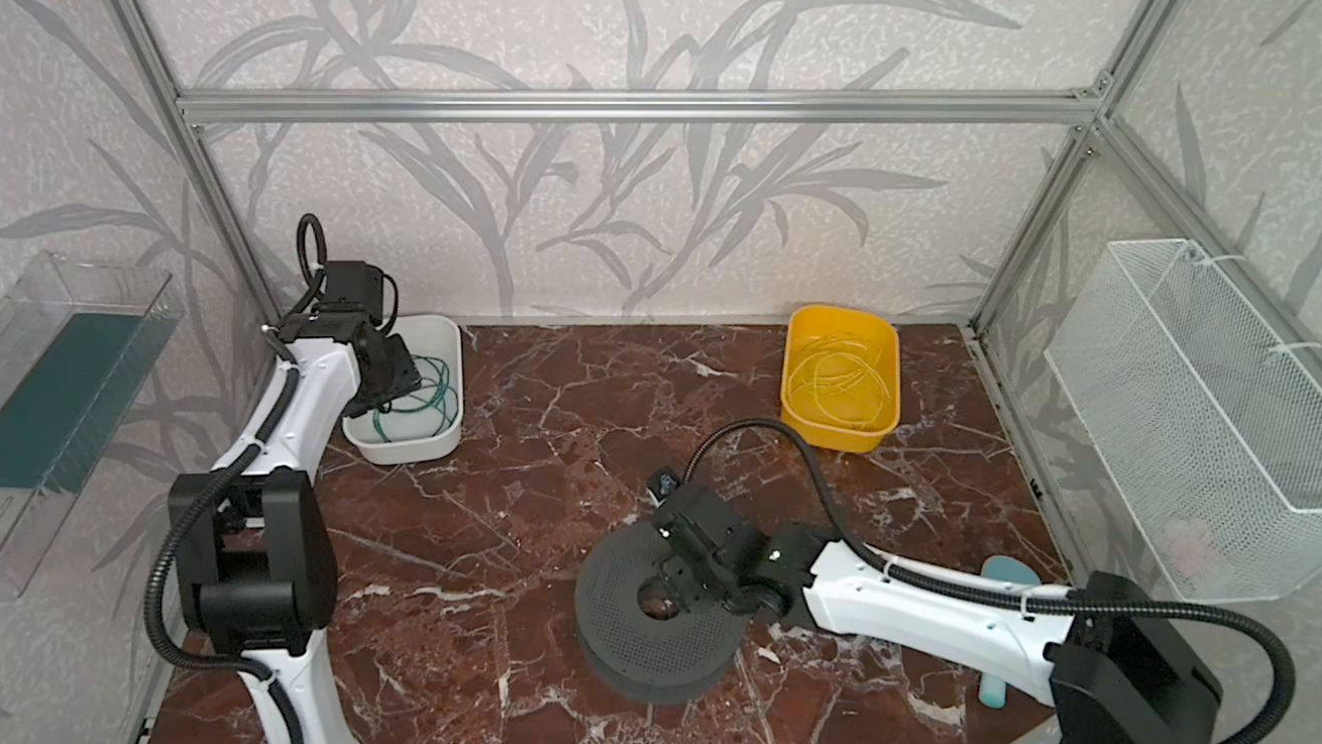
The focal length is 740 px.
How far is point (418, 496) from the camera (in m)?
1.029
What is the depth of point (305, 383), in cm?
62.2
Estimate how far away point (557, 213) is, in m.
1.122
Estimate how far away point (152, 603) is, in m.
0.459
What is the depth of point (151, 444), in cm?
94.5
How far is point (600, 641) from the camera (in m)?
0.830
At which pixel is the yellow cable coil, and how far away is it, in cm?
(845, 378), 113.5 cm
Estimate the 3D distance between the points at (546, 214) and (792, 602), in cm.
72.5
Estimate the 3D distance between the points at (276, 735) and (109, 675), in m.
0.416
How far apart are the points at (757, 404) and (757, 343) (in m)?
0.127
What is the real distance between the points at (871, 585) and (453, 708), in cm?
52.0
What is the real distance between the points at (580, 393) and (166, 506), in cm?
58.8
